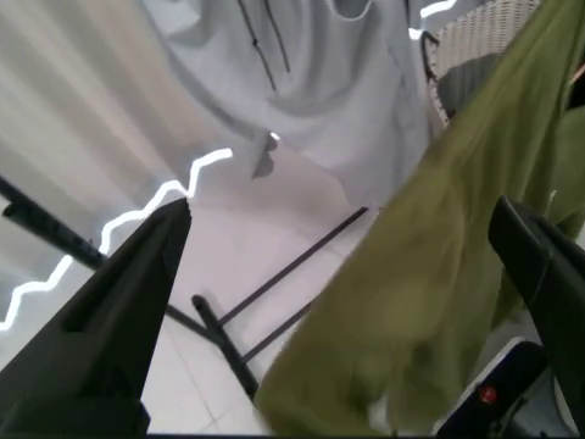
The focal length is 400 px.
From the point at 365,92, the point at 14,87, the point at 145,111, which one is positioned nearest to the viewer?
the point at 365,92

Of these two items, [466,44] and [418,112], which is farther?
[466,44]

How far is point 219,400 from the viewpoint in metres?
1.100

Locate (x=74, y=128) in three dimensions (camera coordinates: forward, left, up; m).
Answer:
(1.247, 0.669, 0.280)

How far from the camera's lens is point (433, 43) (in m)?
0.990

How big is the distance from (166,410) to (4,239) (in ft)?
2.540

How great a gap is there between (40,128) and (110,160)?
23.3 cm

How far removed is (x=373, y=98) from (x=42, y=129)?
102.4 cm

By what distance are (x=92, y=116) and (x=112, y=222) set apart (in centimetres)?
45.1

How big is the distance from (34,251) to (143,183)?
434mm

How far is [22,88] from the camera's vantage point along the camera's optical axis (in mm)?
1094

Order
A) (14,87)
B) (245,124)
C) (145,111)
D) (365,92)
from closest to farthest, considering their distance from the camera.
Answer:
1. (365,92)
2. (245,124)
3. (14,87)
4. (145,111)

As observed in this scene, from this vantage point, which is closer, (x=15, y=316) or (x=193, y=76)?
(x=193, y=76)

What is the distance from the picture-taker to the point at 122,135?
53.14 inches

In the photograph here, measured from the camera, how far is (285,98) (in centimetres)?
71.1

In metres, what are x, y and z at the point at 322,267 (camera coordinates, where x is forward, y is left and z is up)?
(1.242, -0.097, -0.152)

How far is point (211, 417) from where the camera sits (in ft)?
3.542

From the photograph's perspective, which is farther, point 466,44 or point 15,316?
point 15,316

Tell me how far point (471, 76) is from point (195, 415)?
1.266 metres

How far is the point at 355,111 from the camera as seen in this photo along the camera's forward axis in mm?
706

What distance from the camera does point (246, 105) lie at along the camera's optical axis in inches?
29.15

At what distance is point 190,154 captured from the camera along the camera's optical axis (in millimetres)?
1559

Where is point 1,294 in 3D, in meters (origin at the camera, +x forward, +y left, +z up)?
(1.430, 1.024, -0.265)
